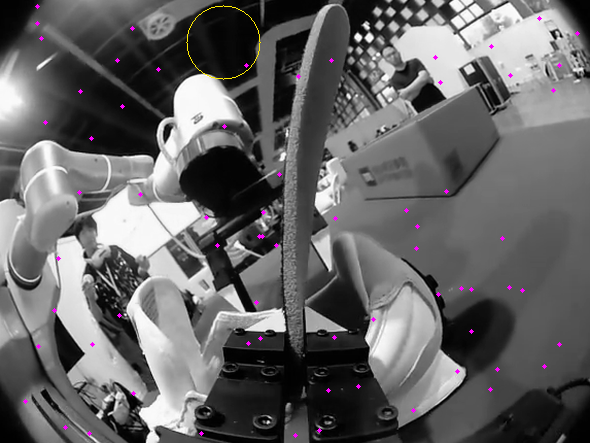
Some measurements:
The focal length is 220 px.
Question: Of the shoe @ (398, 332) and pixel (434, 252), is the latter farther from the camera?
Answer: Yes

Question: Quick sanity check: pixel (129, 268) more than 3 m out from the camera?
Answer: No

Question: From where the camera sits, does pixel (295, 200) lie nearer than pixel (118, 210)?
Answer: Yes

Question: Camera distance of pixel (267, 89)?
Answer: Around 6.099 m

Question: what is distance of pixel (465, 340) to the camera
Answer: Around 0.105 m

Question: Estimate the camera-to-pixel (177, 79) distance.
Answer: Around 3.939 m

